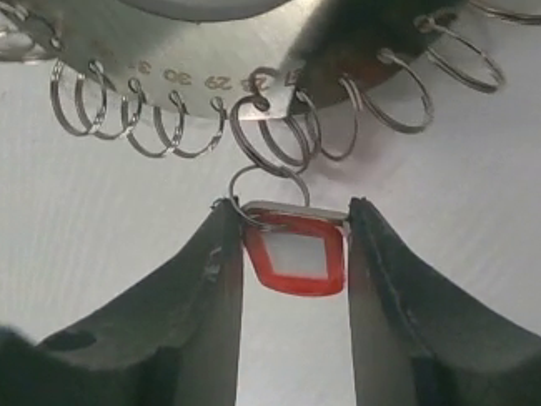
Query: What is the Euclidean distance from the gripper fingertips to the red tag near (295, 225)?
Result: 0.5 inches
